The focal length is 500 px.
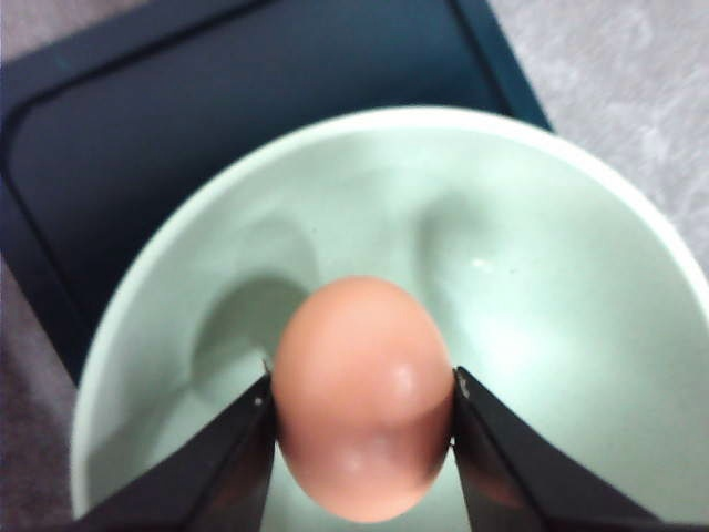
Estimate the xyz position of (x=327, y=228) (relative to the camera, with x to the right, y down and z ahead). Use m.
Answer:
(-0.012, -0.010, 0.140)

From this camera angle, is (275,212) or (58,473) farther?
(58,473)

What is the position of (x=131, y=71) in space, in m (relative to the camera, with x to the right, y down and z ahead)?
(-0.069, -0.057, 0.148)

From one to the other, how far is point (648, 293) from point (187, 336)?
10.8cm

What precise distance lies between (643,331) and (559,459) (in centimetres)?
5.1

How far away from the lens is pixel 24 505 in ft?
0.469

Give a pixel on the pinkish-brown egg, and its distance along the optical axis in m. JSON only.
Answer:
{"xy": [365, 397], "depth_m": 0.097}

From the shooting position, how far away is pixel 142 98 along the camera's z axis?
0.148 m

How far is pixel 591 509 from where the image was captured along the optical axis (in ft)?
0.233

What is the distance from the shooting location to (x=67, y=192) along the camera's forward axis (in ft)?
0.474

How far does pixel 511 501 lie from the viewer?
8.2cm

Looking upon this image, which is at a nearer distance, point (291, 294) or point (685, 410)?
point (685, 410)

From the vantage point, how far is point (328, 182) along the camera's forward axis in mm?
116

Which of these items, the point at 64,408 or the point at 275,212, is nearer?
the point at 275,212

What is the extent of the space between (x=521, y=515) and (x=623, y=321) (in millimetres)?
64

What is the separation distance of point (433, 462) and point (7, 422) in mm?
123

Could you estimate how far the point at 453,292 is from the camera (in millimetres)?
154

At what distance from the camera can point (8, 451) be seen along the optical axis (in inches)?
5.63
